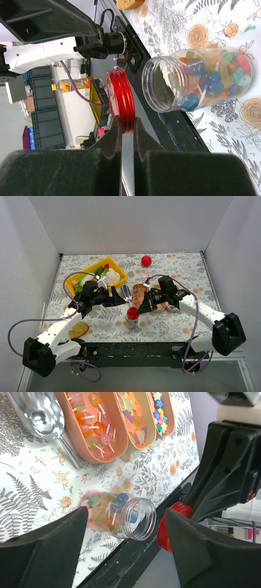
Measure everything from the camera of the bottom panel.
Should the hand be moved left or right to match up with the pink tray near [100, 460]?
Left.
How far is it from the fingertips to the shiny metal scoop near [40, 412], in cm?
Approx. 18.3 centimetres.
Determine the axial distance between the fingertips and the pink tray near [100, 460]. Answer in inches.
Approx. 5.3 inches.
